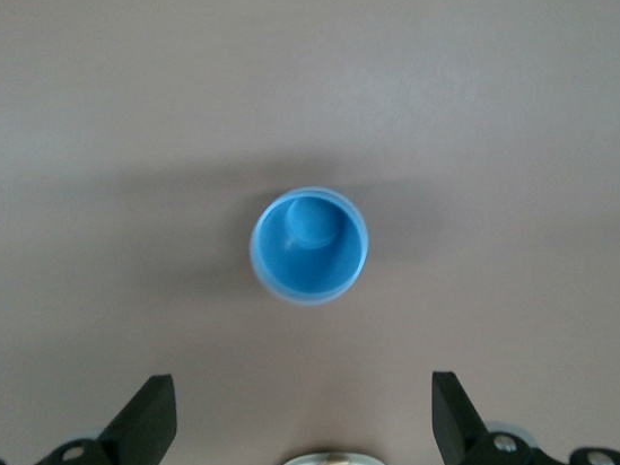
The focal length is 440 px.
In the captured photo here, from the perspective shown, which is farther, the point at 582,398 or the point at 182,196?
the point at 582,398

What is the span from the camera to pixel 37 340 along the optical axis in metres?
0.453

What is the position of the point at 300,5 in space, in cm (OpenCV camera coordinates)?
(-0.8, -19.5, 37.0)

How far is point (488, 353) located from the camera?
1.425 feet

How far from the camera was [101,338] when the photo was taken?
0.449 meters

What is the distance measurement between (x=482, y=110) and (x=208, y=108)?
24.7 cm

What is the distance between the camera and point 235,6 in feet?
1.221

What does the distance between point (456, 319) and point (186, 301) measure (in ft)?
0.875

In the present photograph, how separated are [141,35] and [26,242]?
0.225m

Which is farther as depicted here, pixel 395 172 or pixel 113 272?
pixel 113 272

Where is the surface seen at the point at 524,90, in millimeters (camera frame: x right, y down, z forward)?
(192, -127, 377)

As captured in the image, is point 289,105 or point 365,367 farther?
point 365,367

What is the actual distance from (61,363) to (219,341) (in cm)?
16.5

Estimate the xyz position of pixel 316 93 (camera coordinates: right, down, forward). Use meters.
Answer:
(0.006, -0.124, 0.386)

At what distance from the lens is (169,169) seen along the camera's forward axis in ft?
1.338

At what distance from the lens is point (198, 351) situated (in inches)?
17.63

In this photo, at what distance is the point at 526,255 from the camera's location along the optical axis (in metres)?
0.410

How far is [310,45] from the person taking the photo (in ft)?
1.238

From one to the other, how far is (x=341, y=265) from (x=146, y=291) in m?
0.201

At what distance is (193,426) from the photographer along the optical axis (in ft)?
1.533

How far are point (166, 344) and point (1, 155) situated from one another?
23.4cm
